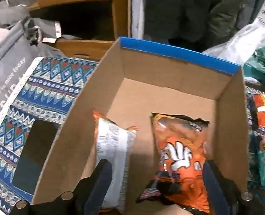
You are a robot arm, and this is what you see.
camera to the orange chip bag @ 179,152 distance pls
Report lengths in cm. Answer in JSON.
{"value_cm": 20.9}

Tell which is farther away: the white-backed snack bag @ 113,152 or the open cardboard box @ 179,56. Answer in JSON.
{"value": "open cardboard box"}

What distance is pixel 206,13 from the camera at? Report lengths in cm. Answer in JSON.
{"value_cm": 43.6}

